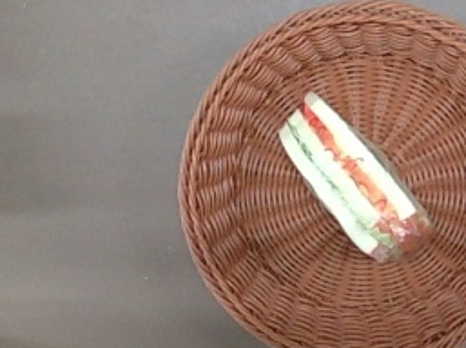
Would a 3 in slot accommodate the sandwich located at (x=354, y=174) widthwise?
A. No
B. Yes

B

